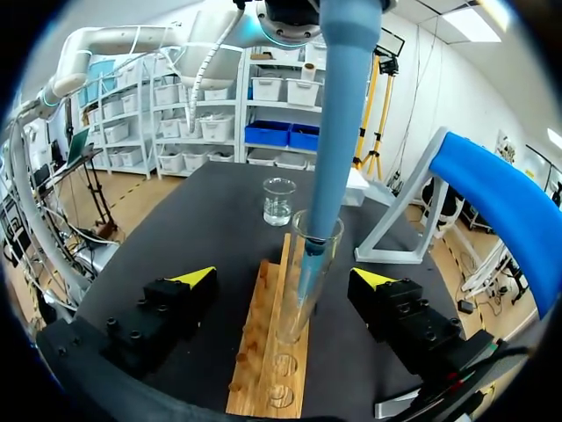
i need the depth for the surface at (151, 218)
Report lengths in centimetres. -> ~35.4 cm
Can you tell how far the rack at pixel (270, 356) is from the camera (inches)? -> ~4.5 in
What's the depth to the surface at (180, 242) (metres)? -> ~0.314 m
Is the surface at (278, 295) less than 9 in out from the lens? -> yes
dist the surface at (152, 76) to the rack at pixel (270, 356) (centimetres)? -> ~253.5 cm
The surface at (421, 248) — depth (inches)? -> ~11.6 in
